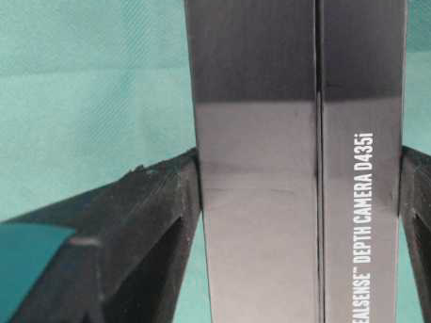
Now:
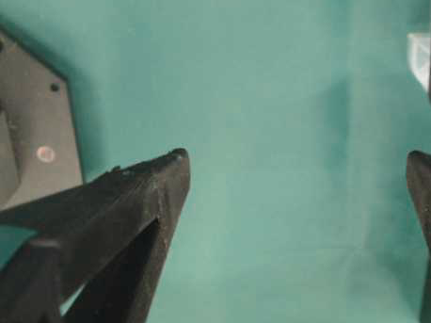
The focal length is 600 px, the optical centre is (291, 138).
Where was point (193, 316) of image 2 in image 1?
out of view
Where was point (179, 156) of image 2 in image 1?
on the gripper
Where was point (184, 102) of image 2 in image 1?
out of view
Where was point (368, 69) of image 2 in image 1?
out of view
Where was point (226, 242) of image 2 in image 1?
out of view
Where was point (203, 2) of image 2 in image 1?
out of view
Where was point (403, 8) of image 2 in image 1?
out of view
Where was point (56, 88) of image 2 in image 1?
out of view
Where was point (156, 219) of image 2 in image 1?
on the gripper
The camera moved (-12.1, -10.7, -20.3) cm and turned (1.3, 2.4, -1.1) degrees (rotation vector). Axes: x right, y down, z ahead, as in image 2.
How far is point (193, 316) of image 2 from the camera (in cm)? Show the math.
In image 1: out of view, so can't triangulate
Depth by eye ≈ 46.6 cm
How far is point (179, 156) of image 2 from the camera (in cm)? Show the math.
In image 1: it moves with the camera, so can't triangulate
Depth by eye ≈ 15.6 cm
